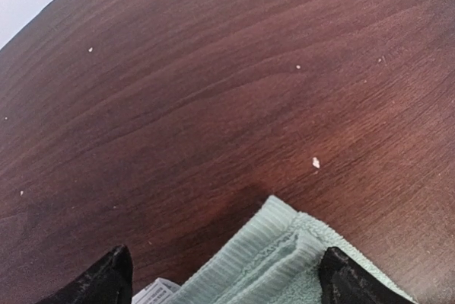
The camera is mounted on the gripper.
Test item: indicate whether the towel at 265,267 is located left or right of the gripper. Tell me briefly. From the hand's current position, the towel at 265,267 is to the right.
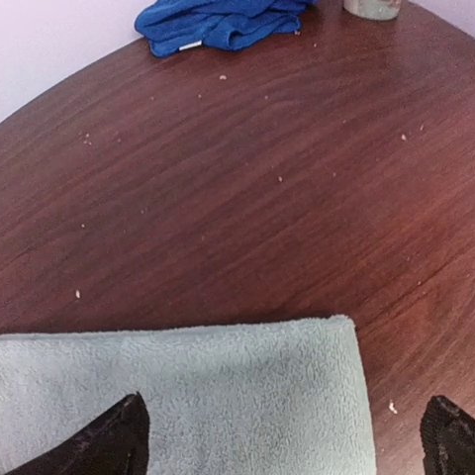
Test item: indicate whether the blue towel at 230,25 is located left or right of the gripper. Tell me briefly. From the hand's current position, the blue towel at 230,25 is to the left.
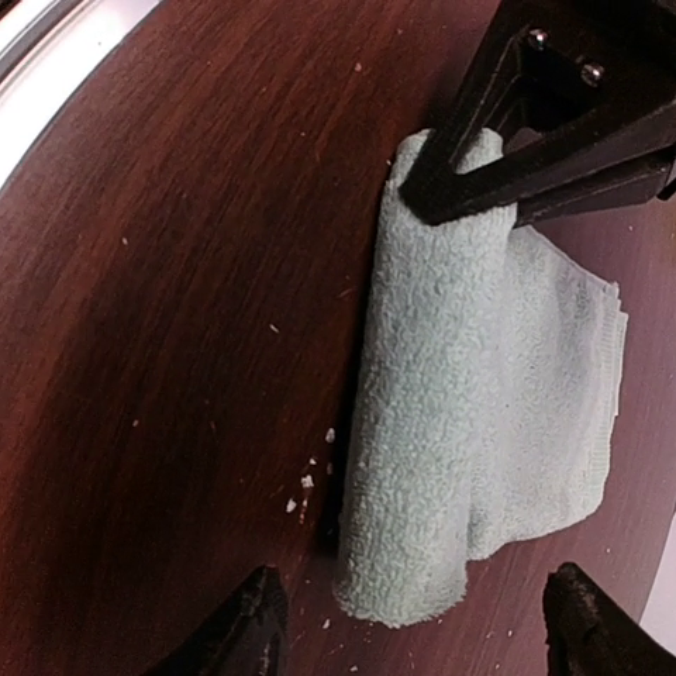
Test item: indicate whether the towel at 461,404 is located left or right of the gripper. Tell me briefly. From the hand's current position, the towel at 461,404 is to the right.
